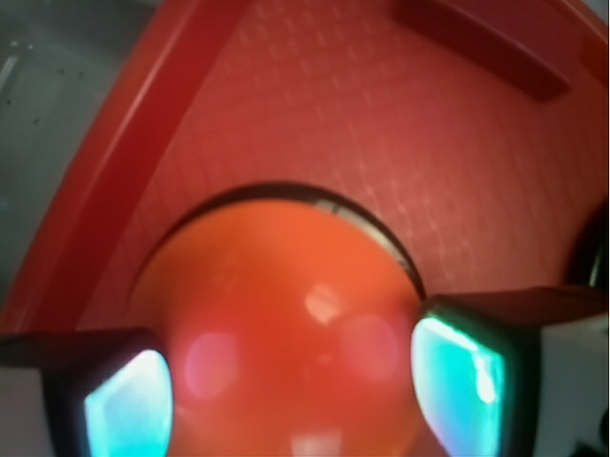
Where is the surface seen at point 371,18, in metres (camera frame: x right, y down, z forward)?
(0.028, -0.073, 0.102)

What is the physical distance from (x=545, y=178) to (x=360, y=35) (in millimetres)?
78

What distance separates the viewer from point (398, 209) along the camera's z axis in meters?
0.099

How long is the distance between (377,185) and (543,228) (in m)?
0.057

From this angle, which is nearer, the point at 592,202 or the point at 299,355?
the point at 299,355

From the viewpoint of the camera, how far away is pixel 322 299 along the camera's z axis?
0.067 meters

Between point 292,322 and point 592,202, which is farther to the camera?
point 592,202

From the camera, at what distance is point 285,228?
68mm

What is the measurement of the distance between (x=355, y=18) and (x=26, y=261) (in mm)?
129

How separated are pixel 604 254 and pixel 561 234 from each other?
0.046 feet

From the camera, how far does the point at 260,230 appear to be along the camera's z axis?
68mm

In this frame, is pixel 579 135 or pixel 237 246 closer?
pixel 237 246

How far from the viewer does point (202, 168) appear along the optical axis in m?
0.102

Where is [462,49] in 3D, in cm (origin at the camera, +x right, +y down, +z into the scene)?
(5.7, -6.1, 9.8)

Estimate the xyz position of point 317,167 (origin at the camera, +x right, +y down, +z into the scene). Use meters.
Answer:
(0.009, -0.021, 0.101)

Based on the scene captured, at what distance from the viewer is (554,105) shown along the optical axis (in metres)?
0.099

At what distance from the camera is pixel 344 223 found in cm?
6.8

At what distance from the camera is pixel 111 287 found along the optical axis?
10.1 cm

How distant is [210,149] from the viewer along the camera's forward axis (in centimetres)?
10.2
